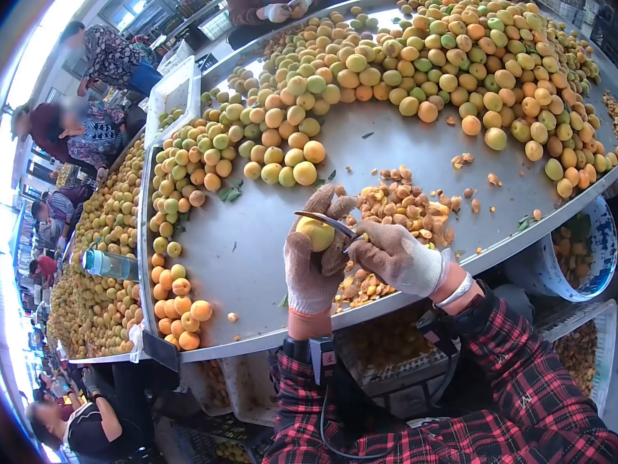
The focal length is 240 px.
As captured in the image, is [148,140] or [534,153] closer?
[534,153]

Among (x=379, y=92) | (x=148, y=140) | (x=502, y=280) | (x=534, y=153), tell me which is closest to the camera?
(x=534, y=153)

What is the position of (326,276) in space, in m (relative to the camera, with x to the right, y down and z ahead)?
(0.022, 0.056, 0.299)

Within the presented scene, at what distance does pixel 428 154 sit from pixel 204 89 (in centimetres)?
95.7

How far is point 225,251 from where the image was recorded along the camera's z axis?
22.07 inches

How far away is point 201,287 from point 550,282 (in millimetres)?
884

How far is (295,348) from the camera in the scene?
299mm

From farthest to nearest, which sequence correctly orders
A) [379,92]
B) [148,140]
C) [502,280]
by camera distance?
[148,140] → [502,280] → [379,92]

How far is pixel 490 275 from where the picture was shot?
2.068 feet

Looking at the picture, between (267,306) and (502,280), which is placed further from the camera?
(502,280)

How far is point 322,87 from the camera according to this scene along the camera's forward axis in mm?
484

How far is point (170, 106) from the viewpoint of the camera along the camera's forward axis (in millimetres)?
859

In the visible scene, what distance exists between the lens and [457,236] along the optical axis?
0.376m

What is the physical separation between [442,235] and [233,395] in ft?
3.166

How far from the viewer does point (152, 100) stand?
0.806 m

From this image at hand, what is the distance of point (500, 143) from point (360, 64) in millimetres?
359

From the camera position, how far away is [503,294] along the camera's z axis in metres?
0.275

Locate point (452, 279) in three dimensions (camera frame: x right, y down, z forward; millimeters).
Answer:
(163, 54, 233)

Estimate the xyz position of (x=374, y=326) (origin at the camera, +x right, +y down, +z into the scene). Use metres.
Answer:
(0.202, 0.297, 0.687)

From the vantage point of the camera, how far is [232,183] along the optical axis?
605 mm

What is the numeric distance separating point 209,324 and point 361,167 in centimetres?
52.3

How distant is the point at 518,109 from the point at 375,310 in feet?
1.809

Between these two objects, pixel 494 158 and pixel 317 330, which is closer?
pixel 317 330
